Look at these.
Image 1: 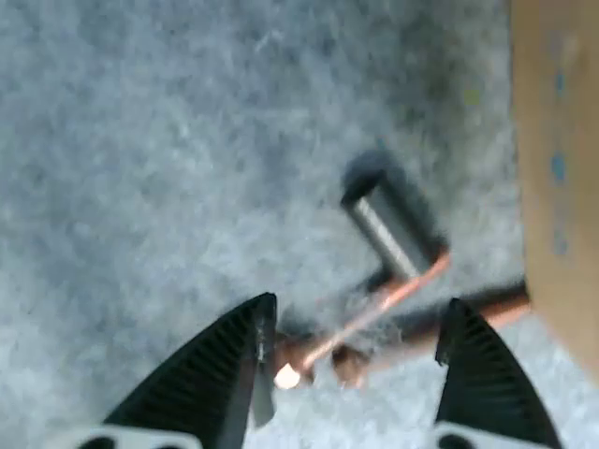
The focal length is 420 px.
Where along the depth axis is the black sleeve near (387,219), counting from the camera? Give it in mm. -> 133 mm
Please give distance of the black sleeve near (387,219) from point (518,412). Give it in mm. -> 66 mm
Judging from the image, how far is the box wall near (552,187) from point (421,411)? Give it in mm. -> 106 mm
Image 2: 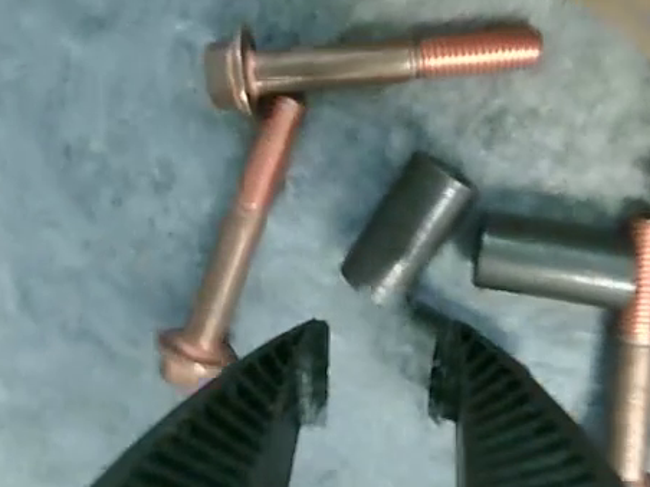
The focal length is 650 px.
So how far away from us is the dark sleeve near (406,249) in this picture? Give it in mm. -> 144 mm
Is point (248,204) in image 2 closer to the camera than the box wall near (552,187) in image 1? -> No
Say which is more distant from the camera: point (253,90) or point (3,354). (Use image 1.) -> Point (3,354)
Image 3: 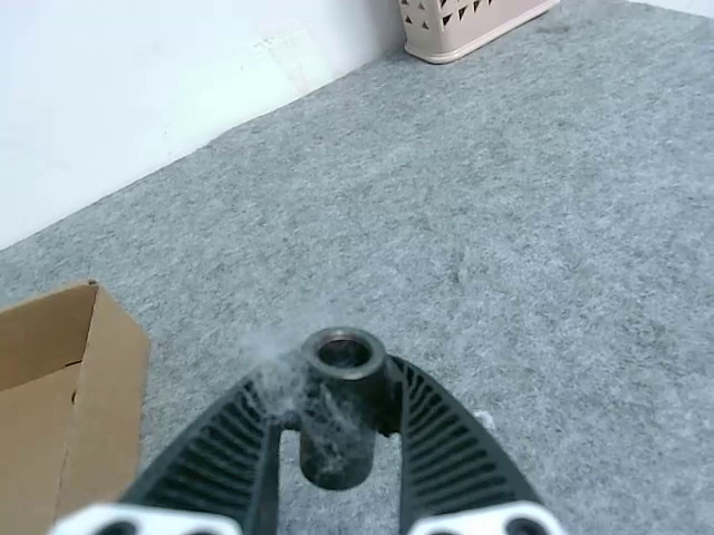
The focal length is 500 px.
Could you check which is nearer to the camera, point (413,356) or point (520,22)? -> Point (413,356)
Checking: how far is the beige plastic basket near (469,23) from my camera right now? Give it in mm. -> 422 mm
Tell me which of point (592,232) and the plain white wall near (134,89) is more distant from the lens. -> The plain white wall near (134,89)
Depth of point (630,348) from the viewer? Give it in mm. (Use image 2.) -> 146 mm
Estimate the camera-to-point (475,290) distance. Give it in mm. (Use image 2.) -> 159 mm
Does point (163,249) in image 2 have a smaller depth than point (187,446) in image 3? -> No
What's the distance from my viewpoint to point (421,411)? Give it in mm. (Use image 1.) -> 176 mm
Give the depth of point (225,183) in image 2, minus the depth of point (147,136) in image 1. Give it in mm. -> 25 mm
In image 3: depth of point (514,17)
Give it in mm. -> 440 mm
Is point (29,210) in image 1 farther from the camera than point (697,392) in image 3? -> No
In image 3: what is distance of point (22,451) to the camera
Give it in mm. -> 257 mm
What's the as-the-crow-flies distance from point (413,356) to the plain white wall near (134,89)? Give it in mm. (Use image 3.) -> 309 mm
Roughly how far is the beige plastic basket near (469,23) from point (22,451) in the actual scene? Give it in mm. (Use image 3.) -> 429 mm
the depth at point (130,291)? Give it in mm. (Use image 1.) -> 156 mm
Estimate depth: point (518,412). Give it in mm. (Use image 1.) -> 82 mm
